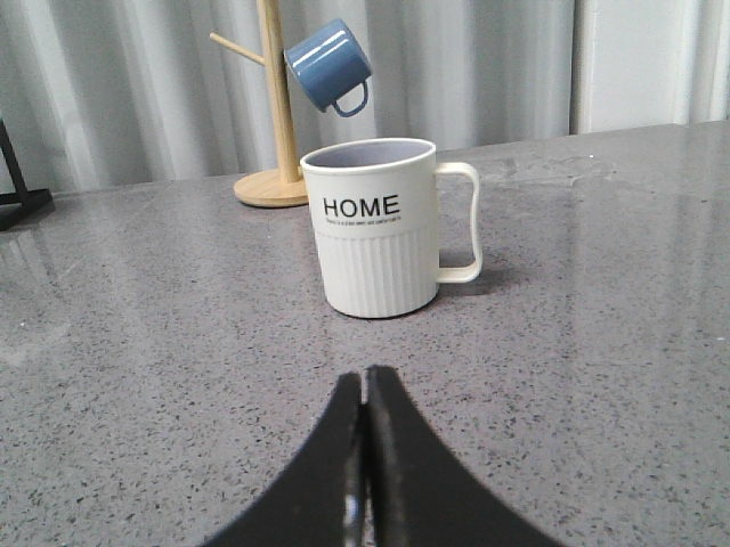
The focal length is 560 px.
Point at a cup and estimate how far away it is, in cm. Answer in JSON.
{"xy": [371, 188], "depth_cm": 28.5}
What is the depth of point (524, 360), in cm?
27.0
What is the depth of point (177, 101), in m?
0.715
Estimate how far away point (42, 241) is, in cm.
55.2
